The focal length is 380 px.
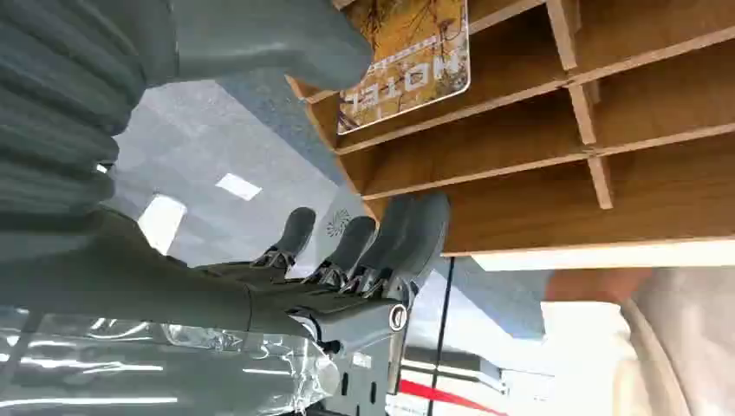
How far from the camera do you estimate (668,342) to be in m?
0.508

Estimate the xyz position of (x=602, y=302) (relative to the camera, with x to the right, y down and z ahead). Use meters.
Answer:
(0.309, 0.120, 0.489)

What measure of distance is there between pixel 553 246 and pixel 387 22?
10.8cm

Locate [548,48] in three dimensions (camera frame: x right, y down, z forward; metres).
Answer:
(0.061, -0.055, 0.126)

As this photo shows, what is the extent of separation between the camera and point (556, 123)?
140 mm

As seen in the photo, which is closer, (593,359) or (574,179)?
(574,179)

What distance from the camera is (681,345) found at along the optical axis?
504mm

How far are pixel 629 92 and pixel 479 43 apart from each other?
0.186ft

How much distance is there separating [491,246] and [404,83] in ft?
0.269

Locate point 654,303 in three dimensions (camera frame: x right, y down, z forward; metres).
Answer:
(0.410, 0.133, 0.531)

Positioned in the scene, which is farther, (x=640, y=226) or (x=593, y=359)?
(x=593, y=359)

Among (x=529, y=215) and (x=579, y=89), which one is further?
(x=529, y=215)

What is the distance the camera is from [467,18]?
0.117 meters

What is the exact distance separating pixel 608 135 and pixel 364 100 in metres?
0.084

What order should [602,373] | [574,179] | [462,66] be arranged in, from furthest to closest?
[602,373] > [574,179] > [462,66]

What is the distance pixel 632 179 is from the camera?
144mm

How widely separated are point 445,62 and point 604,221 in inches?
3.42

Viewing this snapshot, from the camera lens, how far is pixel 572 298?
50.8cm

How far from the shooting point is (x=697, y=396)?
0.479 meters

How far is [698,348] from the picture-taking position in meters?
0.499

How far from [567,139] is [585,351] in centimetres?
49.0

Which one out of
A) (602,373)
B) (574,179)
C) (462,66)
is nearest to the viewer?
(462,66)

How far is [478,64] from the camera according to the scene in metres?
0.143
